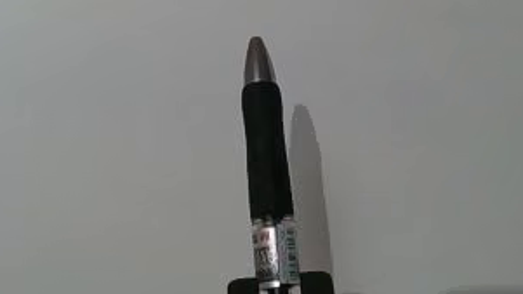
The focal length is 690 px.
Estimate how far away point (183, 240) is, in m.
0.24
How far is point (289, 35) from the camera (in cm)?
27.3
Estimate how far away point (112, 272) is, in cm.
24.5
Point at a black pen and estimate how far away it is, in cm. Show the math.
Location: (268, 164)
Opposite edges: (251, 236), (295, 232)
Size in the image = √((295 − 251)² + (236 − 232)²) = 44 px
True size ≈ 1.1 cm
Depth = focal length × true size / size in the image = 690 × 1.1 / 44 = 17.3 cm
